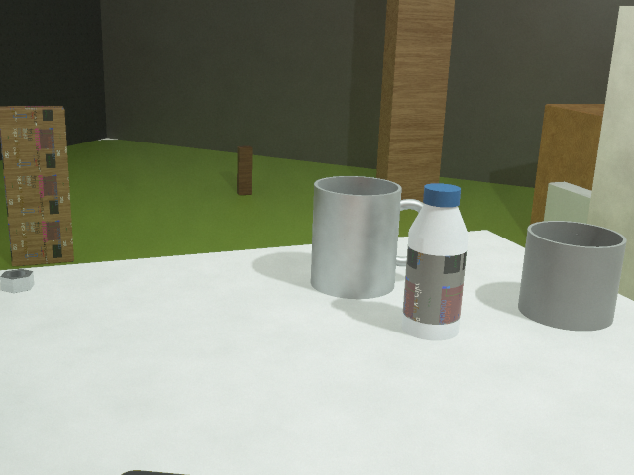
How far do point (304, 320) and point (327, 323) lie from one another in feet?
0.068

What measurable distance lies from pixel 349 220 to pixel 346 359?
15.2 cm

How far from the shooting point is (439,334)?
612mm

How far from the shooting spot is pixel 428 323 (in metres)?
0.610

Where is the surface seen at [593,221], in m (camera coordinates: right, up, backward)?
(0.387, 0.023, -1.011)

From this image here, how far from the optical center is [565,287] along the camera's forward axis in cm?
63.5

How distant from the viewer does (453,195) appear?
1.930 ft

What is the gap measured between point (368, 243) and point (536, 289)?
0.520ft

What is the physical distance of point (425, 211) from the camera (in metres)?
0.599

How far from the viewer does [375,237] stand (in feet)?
2.244

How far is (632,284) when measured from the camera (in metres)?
0.952

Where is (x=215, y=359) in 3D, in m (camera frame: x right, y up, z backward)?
(-0.078, -0.095, -0.568)

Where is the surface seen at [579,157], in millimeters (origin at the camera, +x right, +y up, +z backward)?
(990, 301, -2733)

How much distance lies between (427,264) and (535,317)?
0.135 m

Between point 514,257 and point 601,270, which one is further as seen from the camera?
point 514,257

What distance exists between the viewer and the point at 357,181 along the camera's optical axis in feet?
2.455

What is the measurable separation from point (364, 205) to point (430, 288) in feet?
0.369

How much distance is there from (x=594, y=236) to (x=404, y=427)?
32.2cm

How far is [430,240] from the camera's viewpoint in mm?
590
